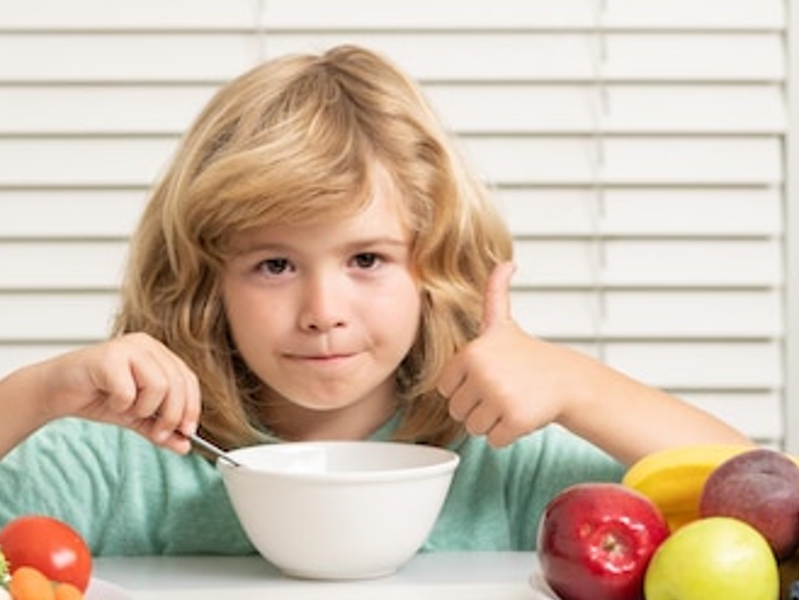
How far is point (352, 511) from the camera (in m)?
1.45
